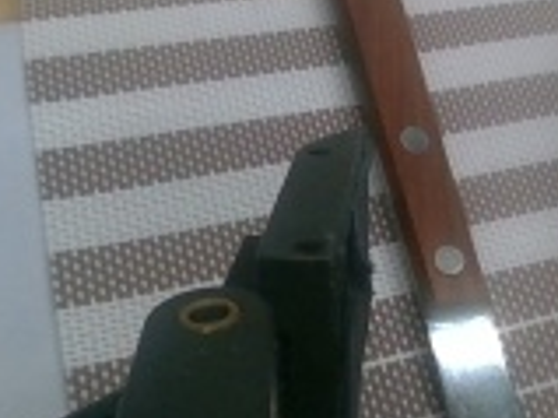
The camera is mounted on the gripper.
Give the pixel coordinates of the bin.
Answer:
no bin visible
Point to the knife, then give the depth in mm.
Answer:
column 429, row 237, 149 mm
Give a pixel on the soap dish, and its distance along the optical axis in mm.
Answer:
no soap dish visible
